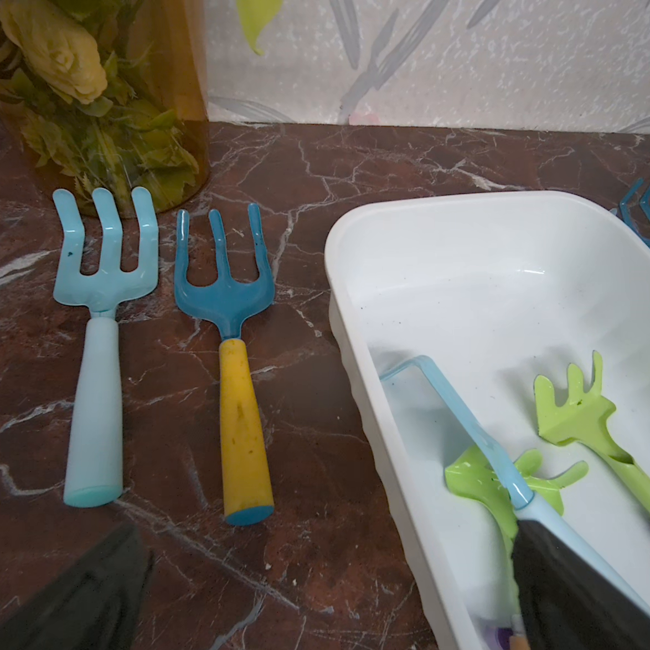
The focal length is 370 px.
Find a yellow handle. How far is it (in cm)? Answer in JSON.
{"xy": [246, 471], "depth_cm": 19.4}
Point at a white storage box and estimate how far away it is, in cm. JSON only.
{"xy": [511, 282], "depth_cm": 33.0}
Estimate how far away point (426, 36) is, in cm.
41.9
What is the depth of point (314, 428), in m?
0.236
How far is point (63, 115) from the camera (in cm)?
24.8
